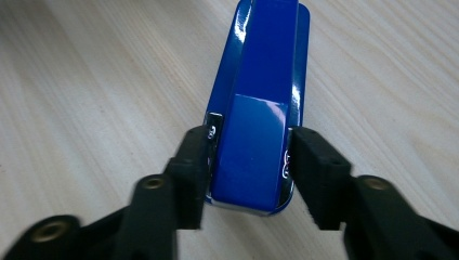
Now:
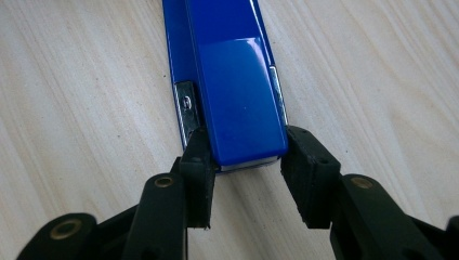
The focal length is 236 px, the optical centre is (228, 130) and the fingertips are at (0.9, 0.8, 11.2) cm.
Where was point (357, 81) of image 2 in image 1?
[372, 115]
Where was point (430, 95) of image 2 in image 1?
[444, 117]
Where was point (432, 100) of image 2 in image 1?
[448, 121]
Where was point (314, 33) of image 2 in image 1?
[322, 78]
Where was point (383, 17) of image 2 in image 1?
[381, 54]
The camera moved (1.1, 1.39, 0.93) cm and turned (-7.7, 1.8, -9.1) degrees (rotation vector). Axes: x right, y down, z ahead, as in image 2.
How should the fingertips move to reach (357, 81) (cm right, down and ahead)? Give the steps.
In image 1: (372, 115)
Lens distortion: small
Corrected for the turn = (372, 115) rotated by (7.7, -1.8, 9.1) degrees = (367, 106)
Parallax in y = 106 - 81 = 25 px
Pixels from centre = 106 - 130 = -24 px
Depth = (focal length * move down - pixels from centre * move ahead) / parallax = (236 * 1.39 - (-24) * 0.93) / 25 = (328.04 - (-22.32)) / 25 = 350.36 / 25 = 14.0 cm
Right of the camera = (x - centre x) * depth / focal length = (357 - 228) * 14.0 / 236 = 7.7 cm
Down from the camera = (y - centre y) * depth / focal length = (81 - 130) * 14.0 / 236 = -2.9 cm
From the fingertips = (right, down, depth) - fingertips = (7.7, -2.9, 14.0) - (0.9, 0.8, 11.2) = (6.8, -3.7, 2.8) cm
Would closing now pinch that exact spot? no
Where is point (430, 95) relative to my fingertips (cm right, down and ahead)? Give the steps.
In image 1: (444, 117)
Lens distortion: small
Corrected for the turn = (444, 117) rotated by (7.7, -1.8, 9.1) degrees = (434, 119)
Parallax in y = 119 - 95 = 24 px
Pixels from centre = 119 - 130 = -11 px
Depth = (focal length * move down - pixels from centre * move ahead) / parallax = (236 * 1.39 - (-11) * 0.93) / 24 = (328.04 - (-10.23)) / 24 = 338.27 / 24 = 14.1 cm
Right of the camera = (x - centre x) * depth / focal length = (430 - 228) * 14.1 / 236 = 12.1 cm
Down from the camera = (y - centre y) * depth / focal length = (95 - 130) * 14.1 / 236 = -2.1 cm
From the fingertips = (right, down, depth) - fingertips = (12.1, -2.1, 14.1) - (0.9, 0.8, 11.2) = (11.2, -2.9, 2.9) cm
Would closing now pinch that exact spot? no
